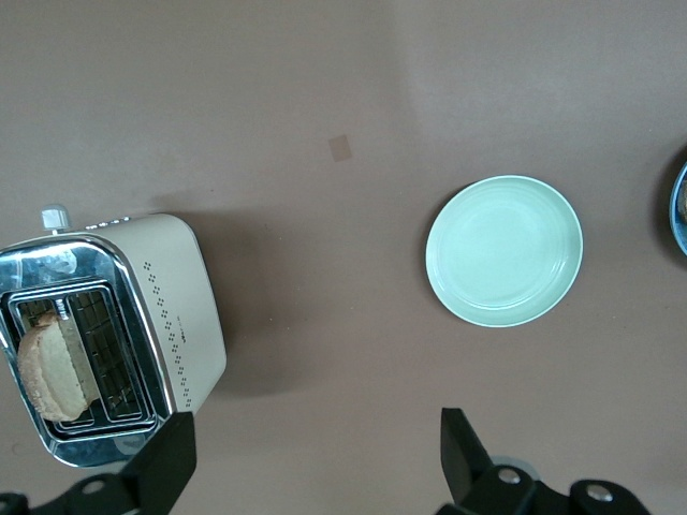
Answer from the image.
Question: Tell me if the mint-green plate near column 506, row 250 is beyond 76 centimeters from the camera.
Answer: No

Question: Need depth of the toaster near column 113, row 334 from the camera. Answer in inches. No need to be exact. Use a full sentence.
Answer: The toaster near column 113, row 334 sits 16 inches from the camera.

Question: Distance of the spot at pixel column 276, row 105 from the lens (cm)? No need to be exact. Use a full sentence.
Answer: Seen from the camera, the spot at pixel column 276, row 105 lies at a depth of 52 centimeters.

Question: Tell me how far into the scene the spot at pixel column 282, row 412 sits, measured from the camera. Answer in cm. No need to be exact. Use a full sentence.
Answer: In camera coordinates, the spot at pixel column 282, row 412 has a depth of 62 centimeters.

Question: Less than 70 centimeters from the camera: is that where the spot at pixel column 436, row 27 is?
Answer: Yes

